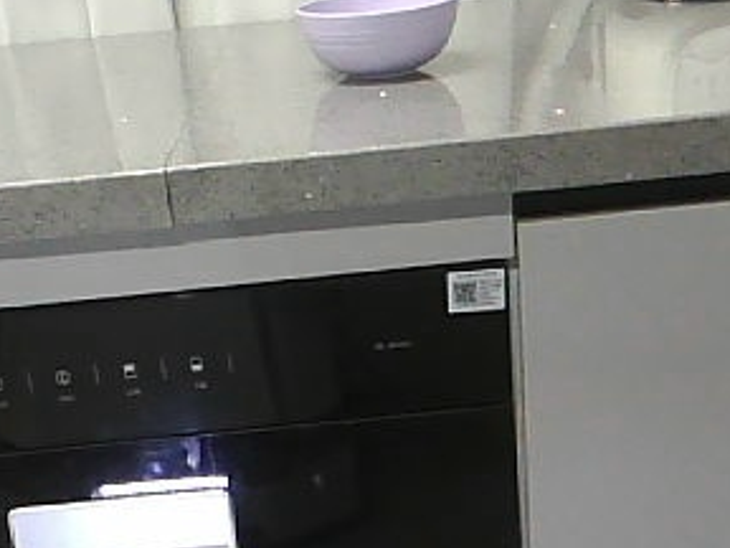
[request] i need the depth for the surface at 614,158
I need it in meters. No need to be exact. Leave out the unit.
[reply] 0.82
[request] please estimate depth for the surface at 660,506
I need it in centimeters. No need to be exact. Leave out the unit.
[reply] 93
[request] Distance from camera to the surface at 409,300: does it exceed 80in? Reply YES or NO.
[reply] NO.
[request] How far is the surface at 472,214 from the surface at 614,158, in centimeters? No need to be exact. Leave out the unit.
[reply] 10
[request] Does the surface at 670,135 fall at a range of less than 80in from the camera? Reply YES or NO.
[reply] YES.
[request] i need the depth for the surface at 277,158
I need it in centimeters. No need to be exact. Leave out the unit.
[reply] 82
